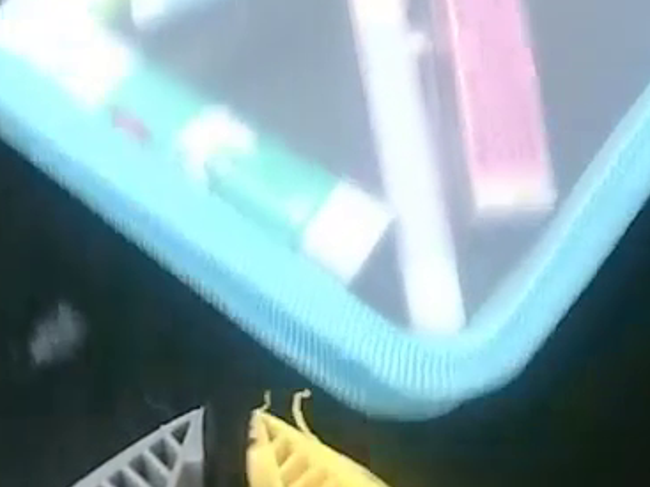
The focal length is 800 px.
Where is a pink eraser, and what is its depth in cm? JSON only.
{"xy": [480, 11], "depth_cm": 18.0}
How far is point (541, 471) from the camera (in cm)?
16.3
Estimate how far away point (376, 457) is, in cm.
16.3
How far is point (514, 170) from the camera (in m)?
0.17
